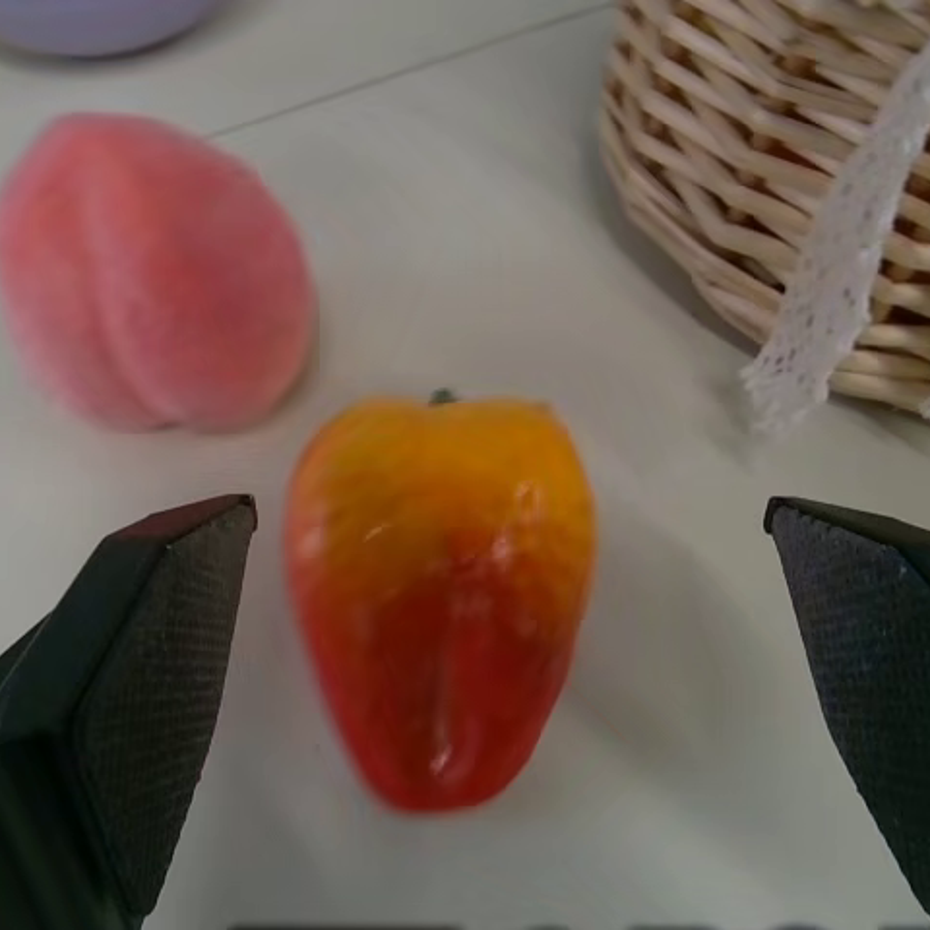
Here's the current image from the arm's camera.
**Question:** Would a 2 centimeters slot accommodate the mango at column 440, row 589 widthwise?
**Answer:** No

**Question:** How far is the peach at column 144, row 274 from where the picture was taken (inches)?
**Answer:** It's about 5.7 inches away.

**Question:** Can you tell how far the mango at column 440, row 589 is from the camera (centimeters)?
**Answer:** Depth: 11.3 centimeters.

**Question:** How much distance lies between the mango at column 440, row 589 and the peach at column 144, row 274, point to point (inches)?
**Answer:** Roughly 3.4 inches.

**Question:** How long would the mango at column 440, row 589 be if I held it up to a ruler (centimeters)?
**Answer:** Maybe 6.7 centimeters.

